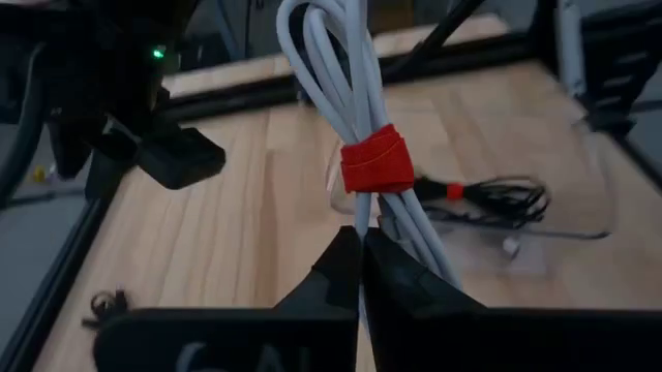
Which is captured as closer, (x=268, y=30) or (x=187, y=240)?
(x=187, y=240)

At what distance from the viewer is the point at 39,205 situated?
72.63 inches

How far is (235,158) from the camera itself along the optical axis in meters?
0.538

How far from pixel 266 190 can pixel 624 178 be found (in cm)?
45.5

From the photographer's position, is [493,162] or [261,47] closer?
[493,162]

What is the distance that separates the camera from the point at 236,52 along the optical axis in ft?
7.956

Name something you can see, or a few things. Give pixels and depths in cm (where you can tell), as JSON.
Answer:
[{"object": "red strap", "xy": [377, 160], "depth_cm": 9.6}, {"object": "white strands", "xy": [356, 98]}]

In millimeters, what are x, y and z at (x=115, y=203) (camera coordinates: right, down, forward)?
(-340, 22, 518)

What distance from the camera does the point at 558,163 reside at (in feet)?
1.409

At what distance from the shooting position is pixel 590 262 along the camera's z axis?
0.343 meters

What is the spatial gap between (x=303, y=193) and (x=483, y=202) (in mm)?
230

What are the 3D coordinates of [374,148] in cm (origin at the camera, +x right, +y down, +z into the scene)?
(1.2, -1.2, 9.6)

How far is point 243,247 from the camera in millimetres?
425

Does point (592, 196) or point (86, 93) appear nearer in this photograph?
point (86, 93)

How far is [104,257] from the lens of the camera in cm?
45.1

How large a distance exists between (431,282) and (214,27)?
319.9 centimetres

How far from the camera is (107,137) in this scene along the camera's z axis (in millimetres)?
223

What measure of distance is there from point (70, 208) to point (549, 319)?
2269mm
